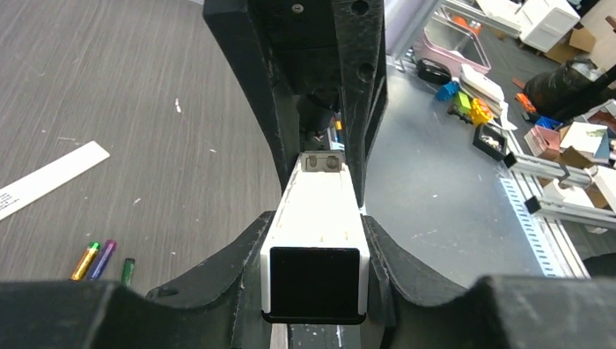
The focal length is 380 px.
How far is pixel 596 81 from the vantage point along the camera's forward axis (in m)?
2.625

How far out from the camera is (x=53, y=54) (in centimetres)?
52.3

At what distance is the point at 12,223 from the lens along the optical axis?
38.1 centimetres

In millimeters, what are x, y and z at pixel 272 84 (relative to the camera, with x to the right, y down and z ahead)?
(-19, -47, 200)

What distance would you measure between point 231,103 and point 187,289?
1.800ft

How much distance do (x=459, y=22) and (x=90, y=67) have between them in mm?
1154

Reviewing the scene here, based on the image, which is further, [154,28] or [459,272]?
[154,28]

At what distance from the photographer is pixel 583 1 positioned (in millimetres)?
3688

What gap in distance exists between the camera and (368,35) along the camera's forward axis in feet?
0.570

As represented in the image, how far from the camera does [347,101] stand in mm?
197

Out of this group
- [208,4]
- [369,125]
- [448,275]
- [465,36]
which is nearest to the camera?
[208,4]

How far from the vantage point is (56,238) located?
38.8 centimetres

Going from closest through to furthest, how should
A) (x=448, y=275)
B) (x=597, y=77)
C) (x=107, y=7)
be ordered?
(x=448, y=275), (x=107, y=7), (x=597, y=77)

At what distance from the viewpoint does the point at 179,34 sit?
2.126 feet

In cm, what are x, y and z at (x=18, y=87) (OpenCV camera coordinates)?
(-35.4, -10.6, 47.3)

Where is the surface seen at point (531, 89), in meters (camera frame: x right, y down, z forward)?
(1.817, -0.688, 2.998)

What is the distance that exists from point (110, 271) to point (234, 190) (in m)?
0.171

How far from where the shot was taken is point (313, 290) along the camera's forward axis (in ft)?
0.331

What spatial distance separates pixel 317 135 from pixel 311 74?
37.2 cm

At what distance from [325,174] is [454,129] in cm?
70.2

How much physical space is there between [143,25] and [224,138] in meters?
0.258

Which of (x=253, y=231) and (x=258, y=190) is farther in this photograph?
(x=258, y=190)

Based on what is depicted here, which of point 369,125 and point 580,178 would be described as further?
point 580,178
